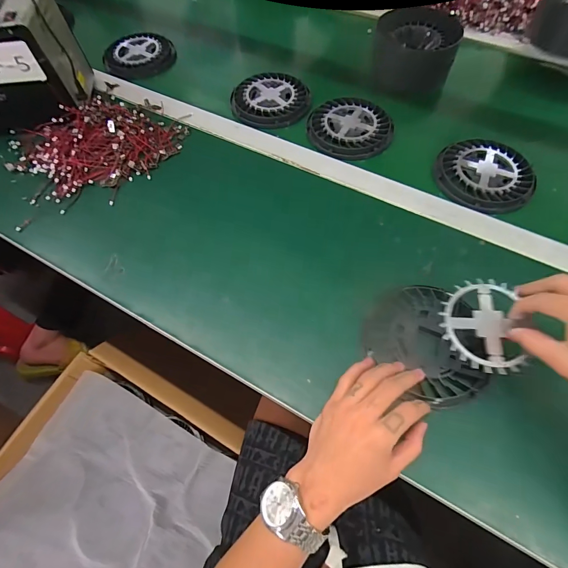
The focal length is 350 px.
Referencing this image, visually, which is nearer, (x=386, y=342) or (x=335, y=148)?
(x=386, y=342)

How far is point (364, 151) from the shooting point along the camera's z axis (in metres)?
0.527

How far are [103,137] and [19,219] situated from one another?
0.173 metres

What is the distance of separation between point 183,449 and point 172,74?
136.6 cm

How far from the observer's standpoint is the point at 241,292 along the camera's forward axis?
1.373 feet

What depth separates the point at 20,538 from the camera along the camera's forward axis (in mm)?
625

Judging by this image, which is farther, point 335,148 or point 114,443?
point 114,443

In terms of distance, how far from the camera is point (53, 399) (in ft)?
2.296

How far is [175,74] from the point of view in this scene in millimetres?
1380

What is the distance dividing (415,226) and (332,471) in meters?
0.312

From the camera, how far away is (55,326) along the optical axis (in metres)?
1.103

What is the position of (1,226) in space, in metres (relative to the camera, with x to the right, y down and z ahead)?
(-0.394, -0.080, 0.487)

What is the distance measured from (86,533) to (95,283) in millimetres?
524

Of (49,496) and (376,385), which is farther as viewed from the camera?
(49,496)

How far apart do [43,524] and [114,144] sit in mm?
690

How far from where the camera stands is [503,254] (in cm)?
43.1

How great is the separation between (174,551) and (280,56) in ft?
4.200

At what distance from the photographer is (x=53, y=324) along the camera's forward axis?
1.095 m

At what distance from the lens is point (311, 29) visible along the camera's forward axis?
50.00 inches

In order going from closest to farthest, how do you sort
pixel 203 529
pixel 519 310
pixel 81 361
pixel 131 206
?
pixel 519 310, pixel 131 206, pixel 203 529, pixel 81 361

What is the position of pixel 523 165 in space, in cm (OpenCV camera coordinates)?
(34.0, -16.9, 49.5)

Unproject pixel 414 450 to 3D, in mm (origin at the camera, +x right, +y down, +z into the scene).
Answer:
(117, 150, 314)

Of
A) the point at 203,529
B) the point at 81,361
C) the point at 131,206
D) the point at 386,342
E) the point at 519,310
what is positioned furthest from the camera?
the point at 81,361
